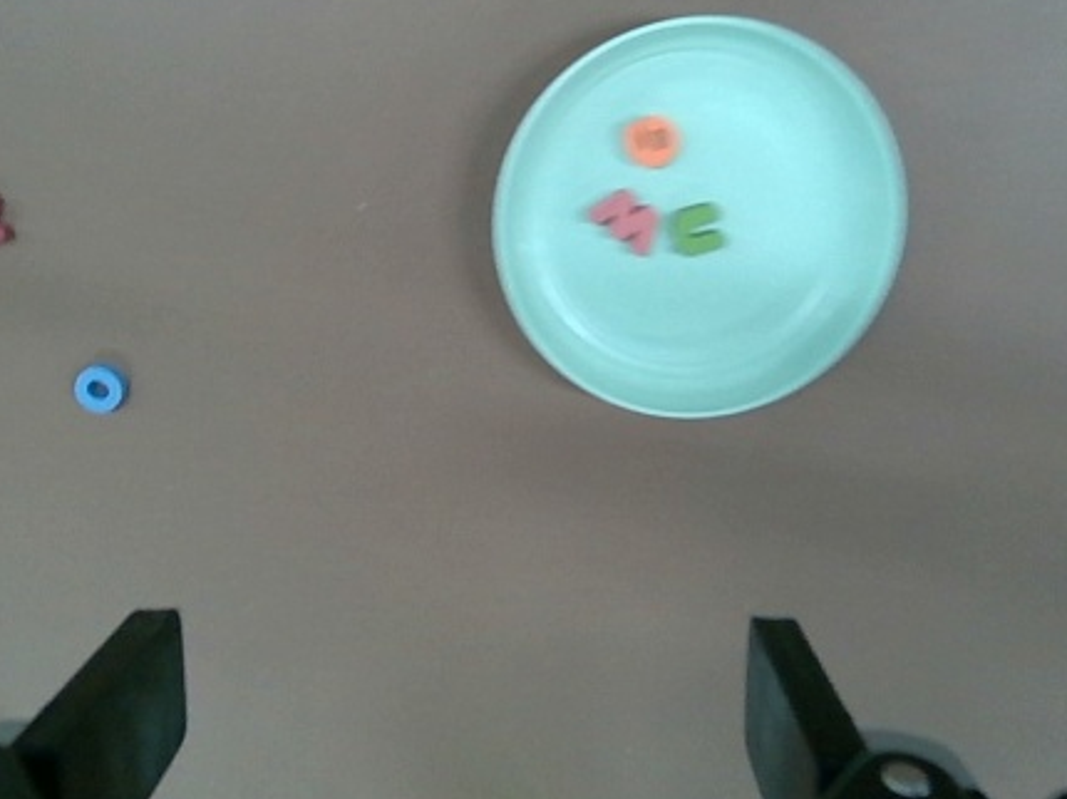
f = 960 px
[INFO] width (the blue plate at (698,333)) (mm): 199
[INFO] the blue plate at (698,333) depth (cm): 50.1
